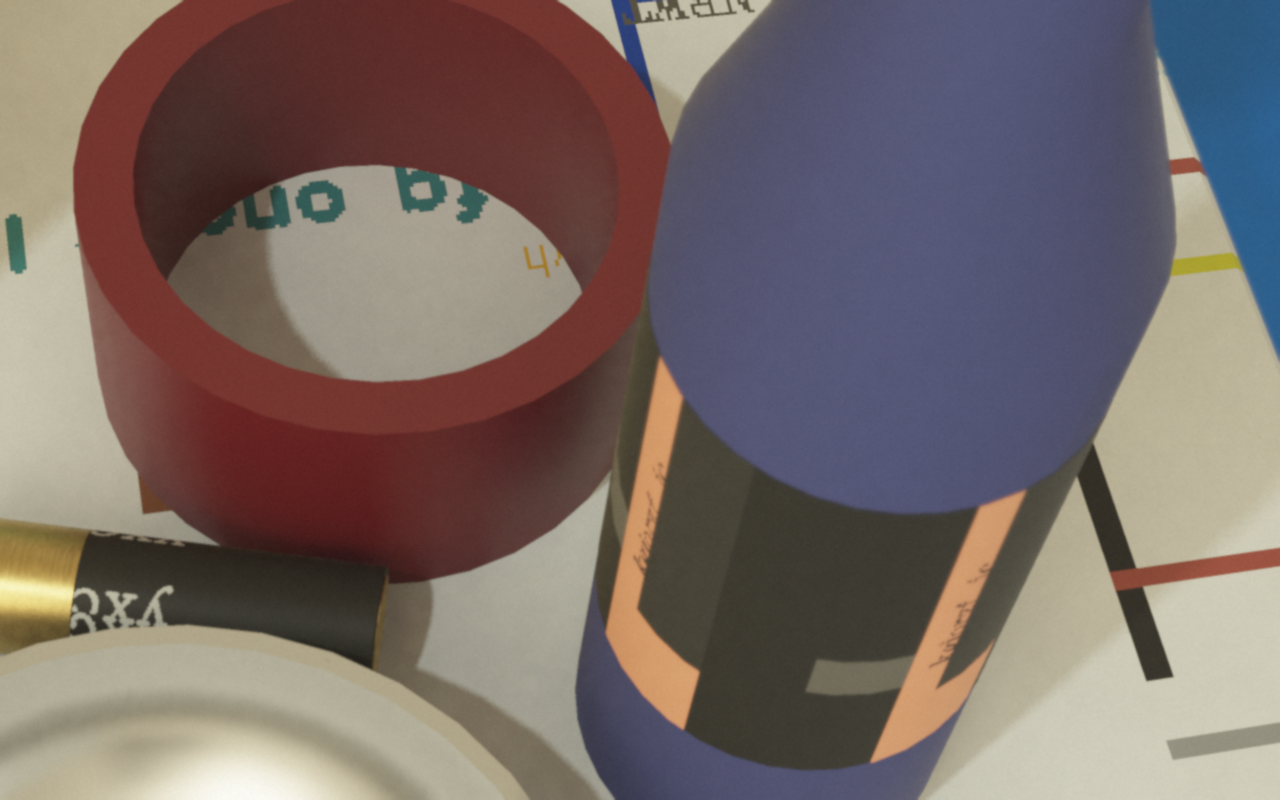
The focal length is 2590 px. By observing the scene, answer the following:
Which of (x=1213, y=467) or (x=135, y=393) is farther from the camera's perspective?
(x=1213, y=467)

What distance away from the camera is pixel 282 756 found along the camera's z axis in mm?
388

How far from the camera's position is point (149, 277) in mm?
392

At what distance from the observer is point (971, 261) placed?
273mm

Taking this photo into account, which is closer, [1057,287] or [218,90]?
[1057,287]

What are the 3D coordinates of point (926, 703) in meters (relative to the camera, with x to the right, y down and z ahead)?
(0.040, 0.042, 0.359)

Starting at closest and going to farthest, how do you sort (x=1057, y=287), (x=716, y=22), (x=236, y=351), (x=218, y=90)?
(x=1057, y=287) < (x=236, y=351) < (x=218, y=90) < (x=716, y=22)

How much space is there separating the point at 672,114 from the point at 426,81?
0.055 meters

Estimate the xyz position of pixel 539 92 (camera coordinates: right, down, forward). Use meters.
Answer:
(-0.017, -0.051, 0.433)

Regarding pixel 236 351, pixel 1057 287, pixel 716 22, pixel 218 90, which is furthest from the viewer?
pixel 716 22

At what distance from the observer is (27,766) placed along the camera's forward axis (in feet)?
1.255

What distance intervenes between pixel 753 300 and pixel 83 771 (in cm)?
15.3

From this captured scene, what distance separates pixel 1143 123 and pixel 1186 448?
18.6 centimetres

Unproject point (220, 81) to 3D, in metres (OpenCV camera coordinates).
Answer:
(-0.069, -0.053, 0.428)

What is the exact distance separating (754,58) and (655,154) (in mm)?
130

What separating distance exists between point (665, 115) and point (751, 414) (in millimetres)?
188

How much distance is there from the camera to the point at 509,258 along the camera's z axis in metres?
0.459

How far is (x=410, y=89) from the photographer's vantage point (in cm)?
44.8

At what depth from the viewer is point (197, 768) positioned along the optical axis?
0.389 meters

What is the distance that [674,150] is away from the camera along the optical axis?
30.0 cm

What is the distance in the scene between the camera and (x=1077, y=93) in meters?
0.263

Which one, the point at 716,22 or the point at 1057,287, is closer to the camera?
the point at 1057,287

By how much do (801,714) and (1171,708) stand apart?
0.319 feet
